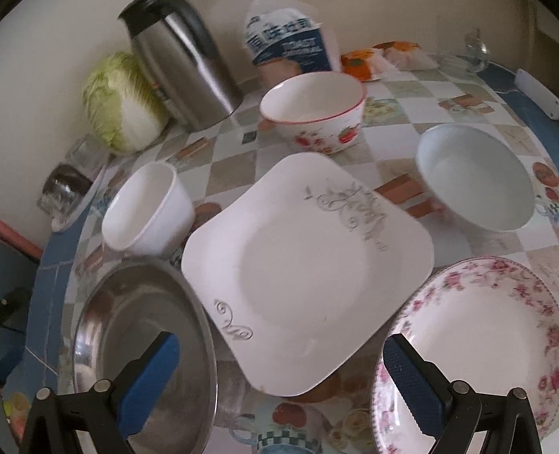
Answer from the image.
* **the spot at pixel (313, 123) camera depth:** 206 millimeters.
* **the spot at pixel (274, 252) observed depth:** 214 millimeters.
* **distance camera to the spot at pixel (458, 250):** 168 millimeters.
* **distance from the spot at pixel (313, 123) to the spot at pixel (86, 238):** 434 millimeters.
* **distance camera to the spot at pixel (86, 238):** 359 millimeters.
* **closer one (the spot at pixel (458, 106), the spot at pixel (380, 421)):** The spot at pixel (380, 421).
* **the spot at pixel (130, 371) z-depth:** 64 millimeters.
